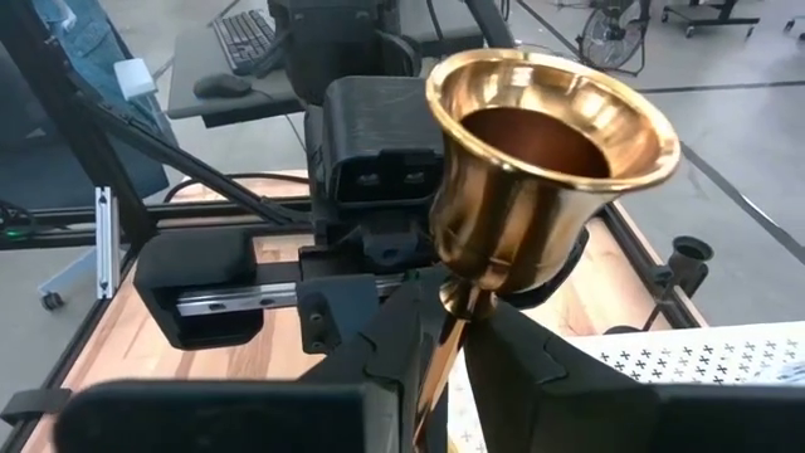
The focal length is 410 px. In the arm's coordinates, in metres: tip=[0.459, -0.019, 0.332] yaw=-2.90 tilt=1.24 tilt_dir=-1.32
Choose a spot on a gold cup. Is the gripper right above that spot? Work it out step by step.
Gold cup: at (560, 142)
Where the gripper would land: (442, 297)
Gap right in the picture ≈ 0.022 m
Gap up in the picture ≈ 0.001 m
Picture right, in the arm's axes = (cos(yaw), sin(yaw)) = (cos(-2.90), sin(-2.90)) = (-0.971, -0.239)
Picture up, in the arm's axes = (-sin(yaw), cos(yaw)) = (0.239, -0.971)
Move = gap right · picture right + gap up · picture up = 0.022 · (-0.971, -0.239) + 0.001 · (0.239, -0.971) = (-0.021, -0.006) m
New position = tip + move = (0.459, -0.019) + (-0.021, -0.006) = (0.438, -0.025) m
Length of the move = √((-0.021)² + (-0.006)²) = 0.022 m
Lined up (within 0.02 m)? 0.022 ≥ 0.02, so no
